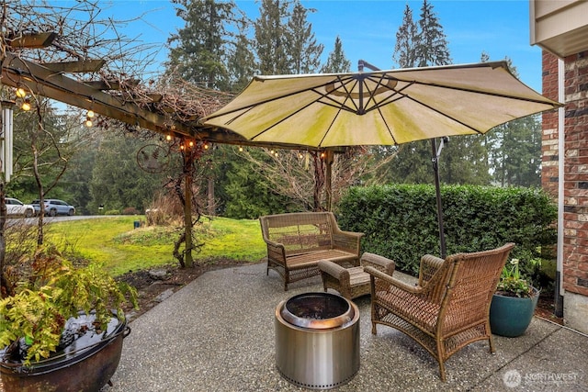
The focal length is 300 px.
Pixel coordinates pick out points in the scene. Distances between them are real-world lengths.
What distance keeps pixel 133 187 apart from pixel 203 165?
15.8 meters

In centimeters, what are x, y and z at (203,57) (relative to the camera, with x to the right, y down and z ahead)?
(-440, -674, 1441)

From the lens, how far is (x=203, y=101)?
169 inches

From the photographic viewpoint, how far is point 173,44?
14398mm

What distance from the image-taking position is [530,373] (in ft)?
7.19

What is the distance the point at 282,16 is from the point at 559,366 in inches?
645

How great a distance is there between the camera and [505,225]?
3469 mm

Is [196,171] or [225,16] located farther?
[225,16]

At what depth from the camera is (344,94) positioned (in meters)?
2.51

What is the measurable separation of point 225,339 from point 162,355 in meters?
0.54

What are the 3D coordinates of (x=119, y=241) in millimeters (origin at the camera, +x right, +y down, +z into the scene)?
(-4557, 1202, 7762)

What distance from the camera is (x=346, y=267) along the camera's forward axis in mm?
4223

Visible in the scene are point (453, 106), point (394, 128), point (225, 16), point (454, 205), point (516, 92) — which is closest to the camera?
point (516, 92)

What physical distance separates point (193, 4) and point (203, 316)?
51.8ft

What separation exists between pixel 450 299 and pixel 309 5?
16.9 m

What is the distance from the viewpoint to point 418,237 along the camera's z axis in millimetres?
4469

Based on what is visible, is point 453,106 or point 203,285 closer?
point 453,106

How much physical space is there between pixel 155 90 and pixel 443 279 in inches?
141

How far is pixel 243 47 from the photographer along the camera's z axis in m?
14.3

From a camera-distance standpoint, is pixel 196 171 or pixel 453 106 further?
pixel 196 171

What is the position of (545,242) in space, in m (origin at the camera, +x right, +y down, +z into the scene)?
(2.84, 0.53, 3.35)

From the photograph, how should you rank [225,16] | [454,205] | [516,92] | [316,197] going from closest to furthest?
[516,92]
[454,205]
[316,197]
[225,16]

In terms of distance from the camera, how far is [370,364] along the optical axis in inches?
91.7
